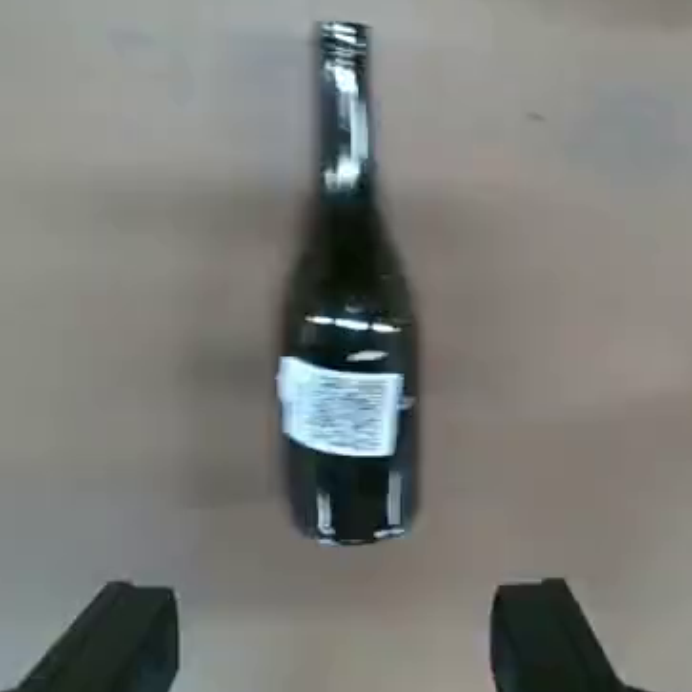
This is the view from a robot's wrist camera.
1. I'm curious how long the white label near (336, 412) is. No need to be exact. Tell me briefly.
It's about 7 cm long.
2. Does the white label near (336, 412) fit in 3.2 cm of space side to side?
No
